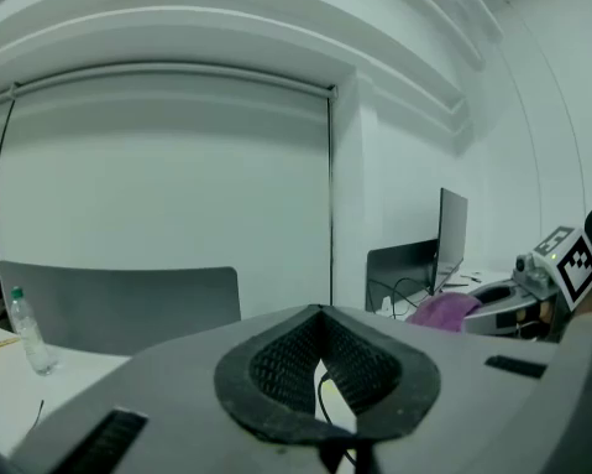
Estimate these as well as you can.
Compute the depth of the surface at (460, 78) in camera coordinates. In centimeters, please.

Roughly 80.3 centimeters from the viewpoint.

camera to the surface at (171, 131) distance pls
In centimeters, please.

Its depth is about 59.0 centimeters.

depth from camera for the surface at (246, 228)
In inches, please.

Estimated at 28.9 inches.

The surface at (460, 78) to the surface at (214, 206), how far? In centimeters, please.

Best guess: 193.9 centimeters.

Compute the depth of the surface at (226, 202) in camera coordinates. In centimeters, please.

69.7 centimeters from the camera.

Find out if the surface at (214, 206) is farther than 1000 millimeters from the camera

no

